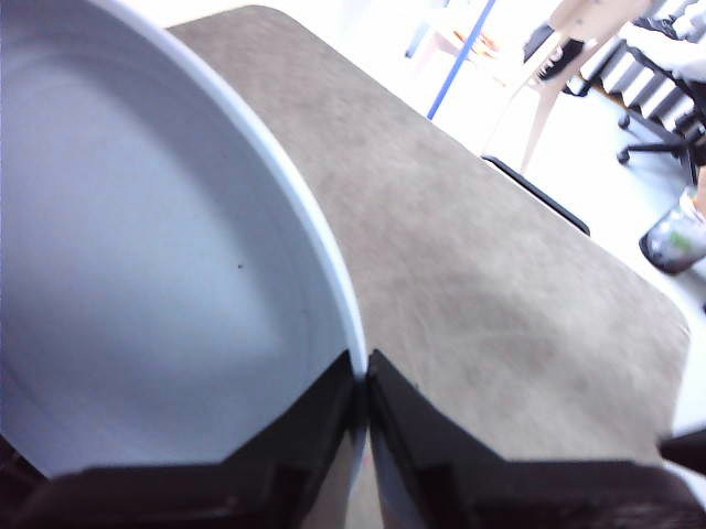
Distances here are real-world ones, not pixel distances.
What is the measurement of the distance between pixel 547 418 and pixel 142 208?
0.480 meters

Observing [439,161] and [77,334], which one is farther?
[439,161]

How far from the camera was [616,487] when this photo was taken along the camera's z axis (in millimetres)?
53

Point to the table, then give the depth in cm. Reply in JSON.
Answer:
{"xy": [473, 276], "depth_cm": 60.1}

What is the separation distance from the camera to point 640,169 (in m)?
2.870

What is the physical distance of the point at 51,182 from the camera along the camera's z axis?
0.153 m

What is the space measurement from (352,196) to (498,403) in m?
0.290

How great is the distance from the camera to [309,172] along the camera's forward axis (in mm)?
615

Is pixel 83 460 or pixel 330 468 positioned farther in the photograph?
pixel 83 460

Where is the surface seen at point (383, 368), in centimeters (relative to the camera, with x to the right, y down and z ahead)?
(0.5, 2.4, 11.6)

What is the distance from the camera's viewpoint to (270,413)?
158 millimetres

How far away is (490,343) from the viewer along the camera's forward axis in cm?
54.9

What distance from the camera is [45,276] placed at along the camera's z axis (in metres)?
0.166

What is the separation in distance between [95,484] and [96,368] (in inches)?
5.38

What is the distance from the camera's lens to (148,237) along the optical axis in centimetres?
15.0

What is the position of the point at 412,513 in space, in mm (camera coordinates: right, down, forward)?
(8, 37, 75)

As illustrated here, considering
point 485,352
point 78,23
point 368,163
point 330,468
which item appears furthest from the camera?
point 368,163

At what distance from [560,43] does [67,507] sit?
1891mm
